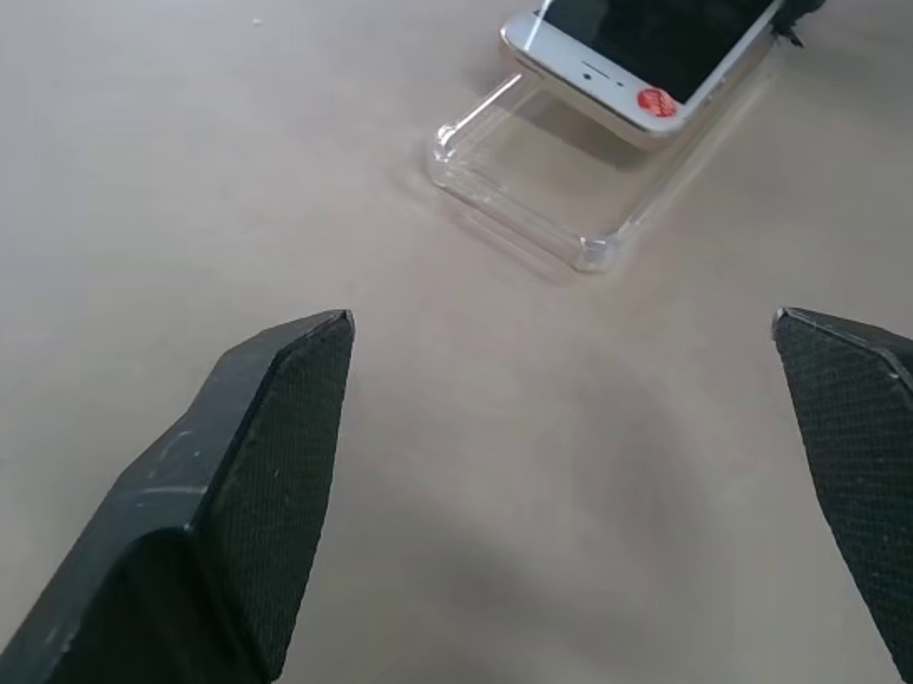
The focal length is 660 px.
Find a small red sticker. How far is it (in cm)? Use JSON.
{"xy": [654, 99], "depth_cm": 17.9}
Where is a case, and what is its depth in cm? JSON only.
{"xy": [525, 158], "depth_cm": 17.8}
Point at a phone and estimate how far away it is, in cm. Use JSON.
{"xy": [596, 52], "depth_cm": 18.6}
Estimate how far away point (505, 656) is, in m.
0.107
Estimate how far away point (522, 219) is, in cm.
16.7
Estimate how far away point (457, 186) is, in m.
0.168
